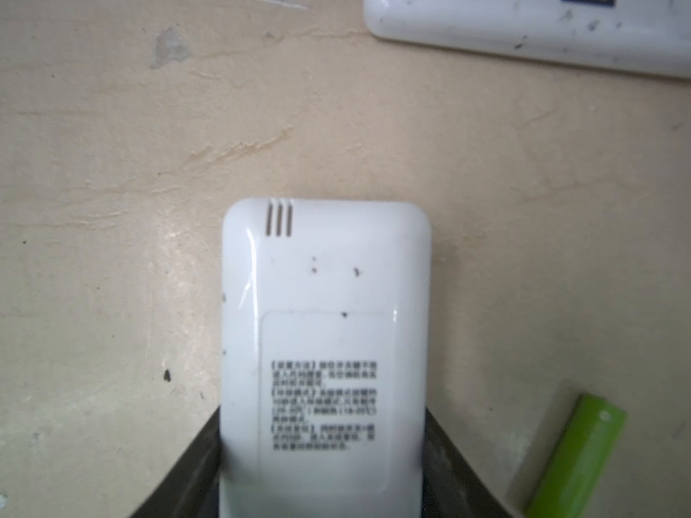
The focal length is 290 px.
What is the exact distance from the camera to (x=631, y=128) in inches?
4.64

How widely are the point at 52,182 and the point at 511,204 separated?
0.580ft

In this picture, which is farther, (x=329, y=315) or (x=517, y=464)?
(x=517, y=464)

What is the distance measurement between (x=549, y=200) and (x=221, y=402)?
12.5 cm

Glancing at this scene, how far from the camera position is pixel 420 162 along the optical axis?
11.3 cm

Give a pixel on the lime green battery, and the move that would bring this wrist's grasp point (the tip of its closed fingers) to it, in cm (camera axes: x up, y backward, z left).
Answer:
[574,458], offset (-0.7, -0.1, -7.8)

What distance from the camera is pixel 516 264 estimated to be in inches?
4.33

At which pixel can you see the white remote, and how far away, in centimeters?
(325,314), 7.0 centimeters

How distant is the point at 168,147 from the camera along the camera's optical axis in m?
0.109

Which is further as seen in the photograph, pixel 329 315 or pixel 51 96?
pixel 51 96

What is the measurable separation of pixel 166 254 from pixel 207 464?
0.069 metres

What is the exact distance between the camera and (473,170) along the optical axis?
11.3 cm

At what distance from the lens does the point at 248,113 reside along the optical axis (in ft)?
0.369

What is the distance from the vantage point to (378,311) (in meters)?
0.071

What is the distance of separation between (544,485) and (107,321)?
155 millimetres

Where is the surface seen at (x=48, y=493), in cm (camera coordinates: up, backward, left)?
(-7.6, -9.3, 10.3)

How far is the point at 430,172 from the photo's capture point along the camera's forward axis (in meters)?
0.113

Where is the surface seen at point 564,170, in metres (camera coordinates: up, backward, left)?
(0.030, -0.115, -0.080)
